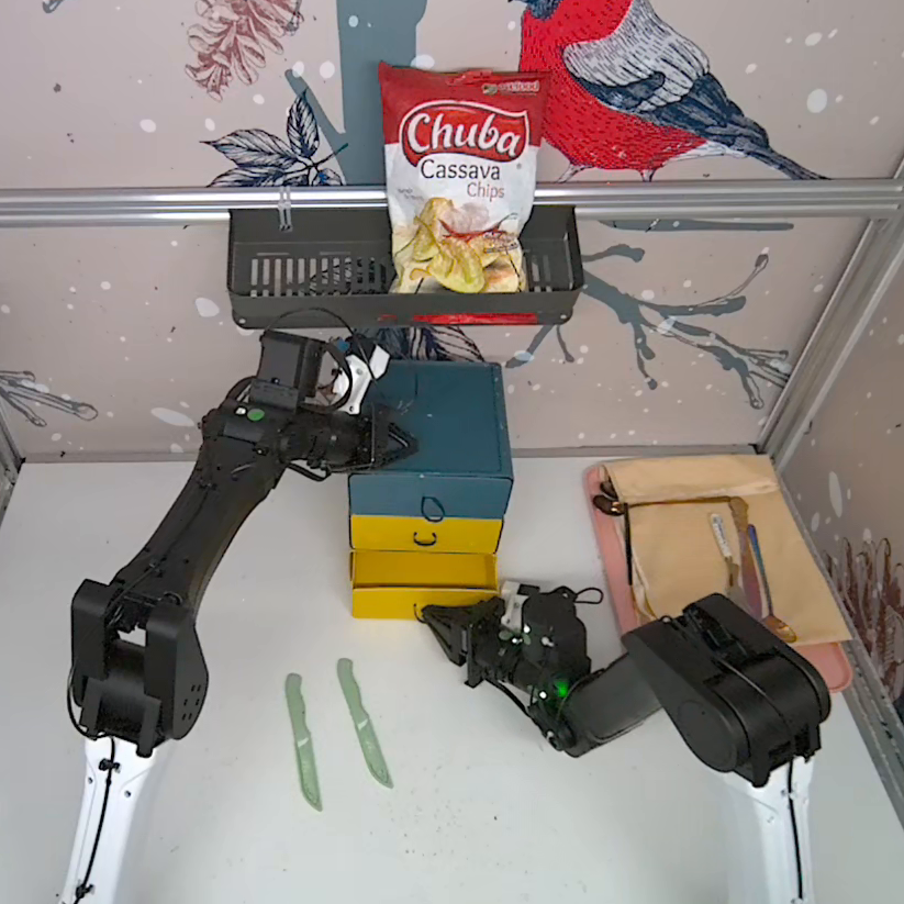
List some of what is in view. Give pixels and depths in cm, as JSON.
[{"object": "horizontal aluminium bar", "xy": [727, 202], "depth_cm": 94.6}, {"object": "black wire basket", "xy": [289, 266], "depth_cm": 95.8}, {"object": "Chuba cassava chips bag", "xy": [462, 148], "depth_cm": 83.5}]
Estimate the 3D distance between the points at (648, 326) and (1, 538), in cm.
97.9
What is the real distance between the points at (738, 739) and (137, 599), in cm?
44.6
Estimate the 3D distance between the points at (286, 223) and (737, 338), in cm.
68.2
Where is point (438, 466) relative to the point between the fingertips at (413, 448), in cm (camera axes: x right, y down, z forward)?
2.7, 2.2, -2.0
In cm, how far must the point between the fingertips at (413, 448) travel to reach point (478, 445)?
7.6
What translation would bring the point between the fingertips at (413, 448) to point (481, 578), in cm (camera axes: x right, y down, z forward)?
10.3, 16.1, 14.3
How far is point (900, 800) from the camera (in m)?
0.914
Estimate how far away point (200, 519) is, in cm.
65.7
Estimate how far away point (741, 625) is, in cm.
62.6
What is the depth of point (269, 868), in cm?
84.5
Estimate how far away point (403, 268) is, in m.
0.897
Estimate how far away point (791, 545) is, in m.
1.096
